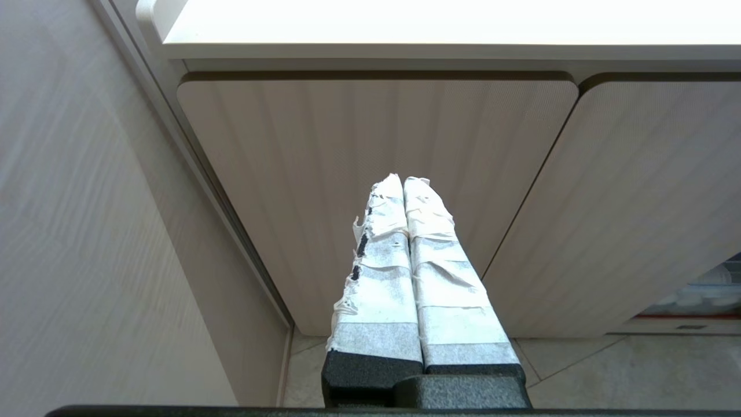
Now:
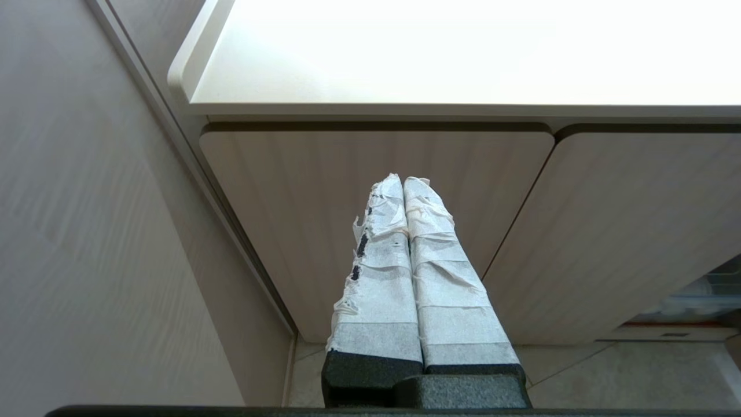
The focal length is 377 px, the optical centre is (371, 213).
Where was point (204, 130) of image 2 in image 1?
[181, 80]
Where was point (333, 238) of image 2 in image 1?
[330, 215]
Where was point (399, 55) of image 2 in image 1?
out of view
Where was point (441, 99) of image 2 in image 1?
[452, 39]
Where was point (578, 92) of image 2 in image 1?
[607, 32]
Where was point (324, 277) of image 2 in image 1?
[320, 261]
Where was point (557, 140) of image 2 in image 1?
[580, 92]
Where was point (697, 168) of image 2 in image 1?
[738, 127]
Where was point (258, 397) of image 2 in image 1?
[250, 391]
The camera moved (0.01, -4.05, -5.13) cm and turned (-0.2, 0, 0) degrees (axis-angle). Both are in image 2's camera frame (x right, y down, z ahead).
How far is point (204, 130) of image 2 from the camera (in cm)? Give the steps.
Same point in image 1: (181, 80)
Lens distortion: small
Corrected for the turn = (181, 80) rotated by (0.2, 0, 0) degrees = (181, 79)
Shift in y = 79 − 130 = -51 px
Pixels from centre = 79 − 213 = -134 px
Depth = (focal length × move down − pixels from centre × move ahead) / shift = (377 × (-4.05) − (-134) × (-5.13)) / (-51) = (-1526.85 − 687.42) / (-51) = -2214.27 / (-51) = 43.4 cm
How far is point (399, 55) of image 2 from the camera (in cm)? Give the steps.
Same point in image 1: out of view, so can't triangulate
Depth by eye ≈ 43.4 cm
